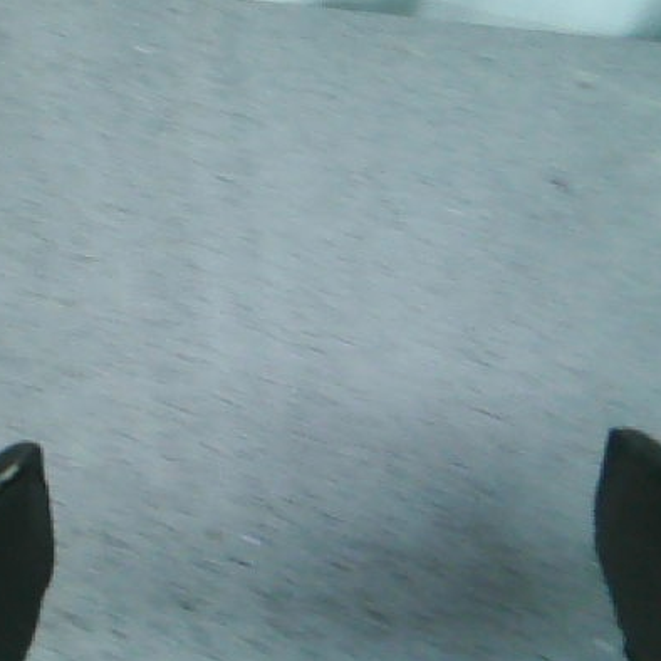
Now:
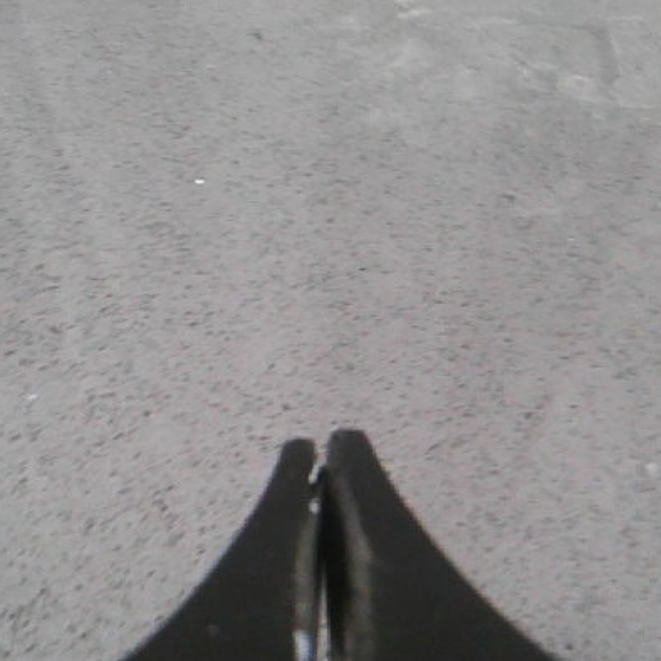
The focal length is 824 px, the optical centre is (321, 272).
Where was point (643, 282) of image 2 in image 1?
out of view
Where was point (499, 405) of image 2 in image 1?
out of view
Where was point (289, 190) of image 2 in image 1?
hidden
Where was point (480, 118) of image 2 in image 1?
out of view
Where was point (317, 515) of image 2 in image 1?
on the gripper
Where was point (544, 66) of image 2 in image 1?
out of view
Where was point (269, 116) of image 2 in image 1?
[591, 338]
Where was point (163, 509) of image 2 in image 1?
out of view
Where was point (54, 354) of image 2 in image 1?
out of view
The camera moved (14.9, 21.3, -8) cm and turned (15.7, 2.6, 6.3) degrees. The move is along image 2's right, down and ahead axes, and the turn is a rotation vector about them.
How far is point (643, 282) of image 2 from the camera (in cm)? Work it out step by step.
Match in image 1: out of view, so can't triangulate
Depth by eye ≈ 38.2 cm
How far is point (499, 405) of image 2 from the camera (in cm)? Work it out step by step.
Match in image 1: out of view, so can't triangulate
Depth by eye ≈ 32.5 cm
